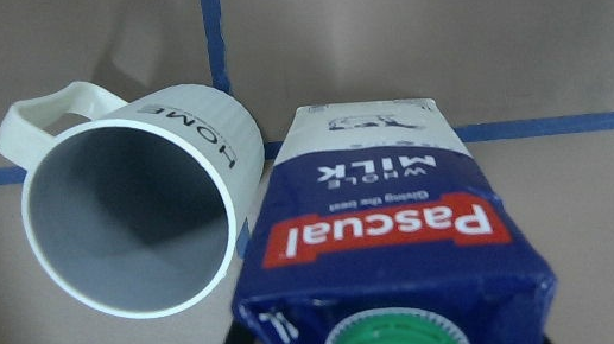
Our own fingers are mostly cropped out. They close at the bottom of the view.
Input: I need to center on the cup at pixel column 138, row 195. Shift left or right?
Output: left
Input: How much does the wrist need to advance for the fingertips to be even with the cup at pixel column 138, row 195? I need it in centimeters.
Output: 13.1 centimeters
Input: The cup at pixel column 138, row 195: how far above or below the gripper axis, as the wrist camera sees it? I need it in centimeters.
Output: 1.1 centimeters up
